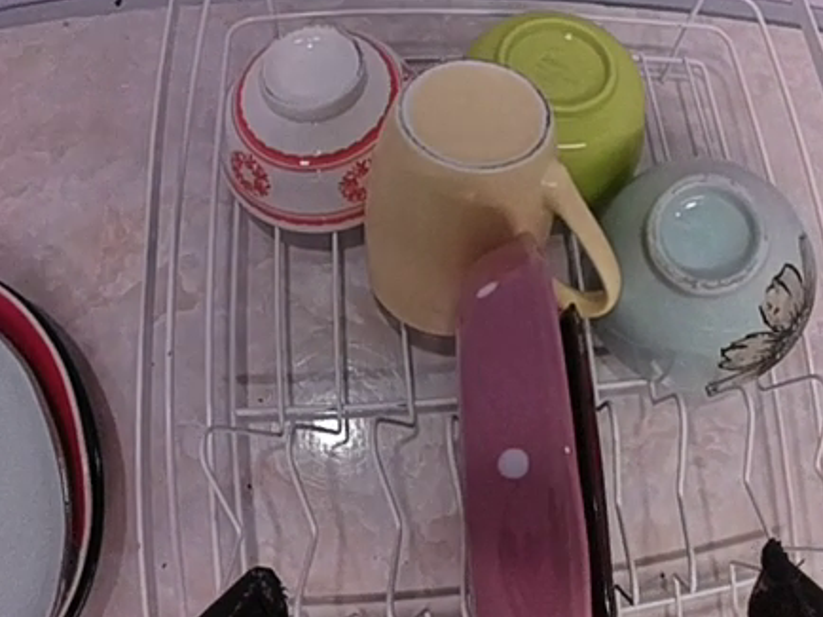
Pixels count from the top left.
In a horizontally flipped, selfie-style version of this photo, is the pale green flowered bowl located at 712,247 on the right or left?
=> left
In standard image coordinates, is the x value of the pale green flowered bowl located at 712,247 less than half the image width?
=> no
